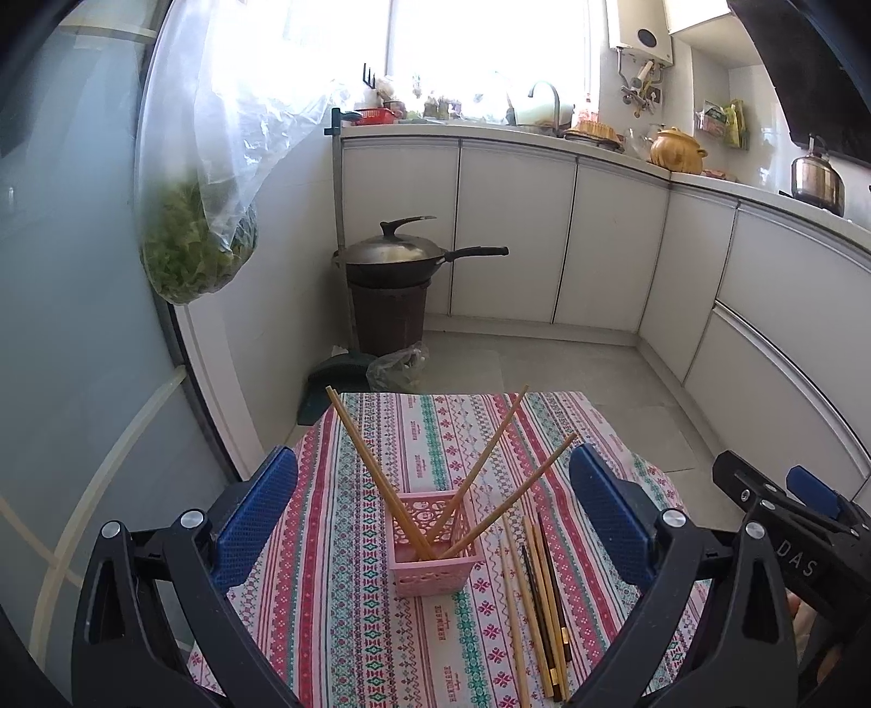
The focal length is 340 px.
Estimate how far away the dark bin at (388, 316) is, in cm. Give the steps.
Physical size: about 21.3 cm
Opposite edges: (355, 319), (423, 318)
Size in pixels = sqrt((423 - 355)^2 + (319 - 318)^2) = 68 px
Depth = focal length * physical size / size in pixels = 340 * 21.3 / 68 = 106.5 cm
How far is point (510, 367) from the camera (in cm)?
115.3
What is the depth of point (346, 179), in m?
1.012
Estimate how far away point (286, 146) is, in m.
0.197
